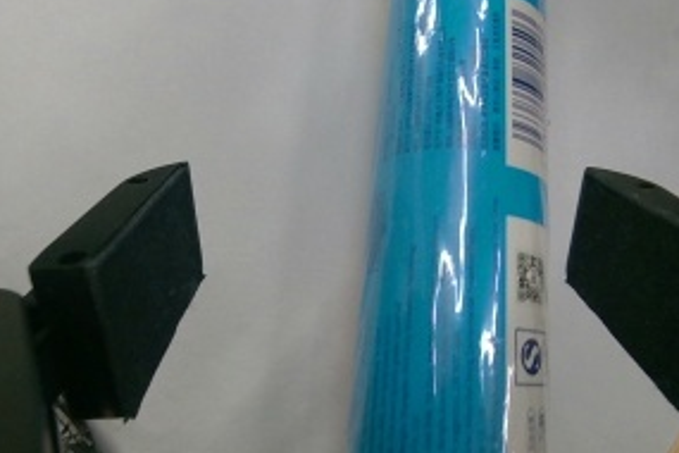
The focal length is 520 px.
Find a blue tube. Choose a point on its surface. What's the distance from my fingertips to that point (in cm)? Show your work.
Where the fingertips would meet: at (373, 187), depth ≈ 10.8 cm
Blue tube: at (458, 220), depth ≈ 15.0 cm
Ahead = object depth − fingertip depth = 15.0 − 10.8 = 4.2 cm
Right of the fingertips ≈ 2.7 cm
Down from the fingertips ≈ 0.8 cm
Straight-line distance = √(ahead² + right² + down²) = √(4.2² + 2.7² + 0.8²) = 5.1 cm
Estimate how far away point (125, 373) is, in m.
0.076
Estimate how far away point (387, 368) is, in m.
0.147
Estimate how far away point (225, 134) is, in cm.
21.3
